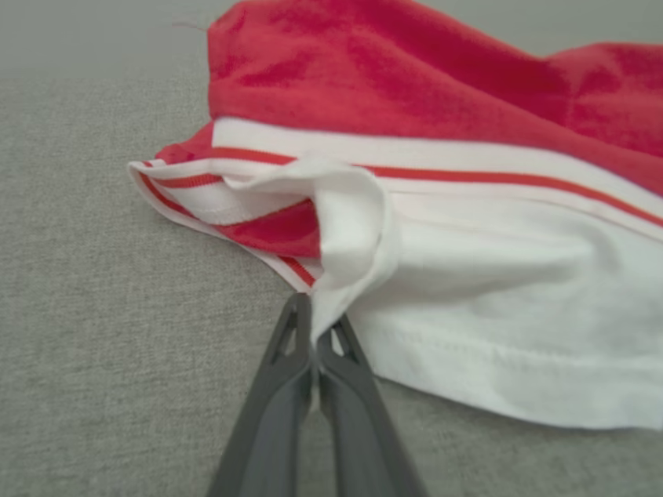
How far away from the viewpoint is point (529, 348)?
0.099 metres

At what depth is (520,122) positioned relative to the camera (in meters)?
0.124

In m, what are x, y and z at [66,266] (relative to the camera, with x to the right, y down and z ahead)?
(-0.093, 0.006, 0.131)

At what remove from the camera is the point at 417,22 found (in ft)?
0.435

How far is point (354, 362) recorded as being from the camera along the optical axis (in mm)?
79

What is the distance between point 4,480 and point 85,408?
0.080 feet

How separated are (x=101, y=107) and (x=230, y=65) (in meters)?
0.122

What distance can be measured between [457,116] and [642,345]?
85 mm

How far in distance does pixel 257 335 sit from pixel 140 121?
14.4cm

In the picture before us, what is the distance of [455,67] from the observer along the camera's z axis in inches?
5.30

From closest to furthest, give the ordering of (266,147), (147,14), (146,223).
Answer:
(266,147) → (146,223) → (147,14)

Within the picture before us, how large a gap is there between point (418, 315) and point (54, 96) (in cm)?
24.3

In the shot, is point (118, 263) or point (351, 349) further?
point (118, 263)

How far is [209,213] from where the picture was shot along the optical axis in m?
0.128

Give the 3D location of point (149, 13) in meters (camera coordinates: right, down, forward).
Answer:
(-0.250, -0.325, 0.539)

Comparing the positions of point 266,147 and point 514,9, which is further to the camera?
point 514,9

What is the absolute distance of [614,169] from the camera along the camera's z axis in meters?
0.118

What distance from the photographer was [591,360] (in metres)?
0.098

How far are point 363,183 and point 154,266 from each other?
8.1cm

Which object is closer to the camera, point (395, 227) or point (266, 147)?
point (395, 227)

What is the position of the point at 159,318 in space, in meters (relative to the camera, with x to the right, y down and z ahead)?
(-0.054, 0.022, 0.119)

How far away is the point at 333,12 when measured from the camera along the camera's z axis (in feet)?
0.444

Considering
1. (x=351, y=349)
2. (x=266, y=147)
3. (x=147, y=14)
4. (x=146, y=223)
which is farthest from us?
(x=147, y=14)
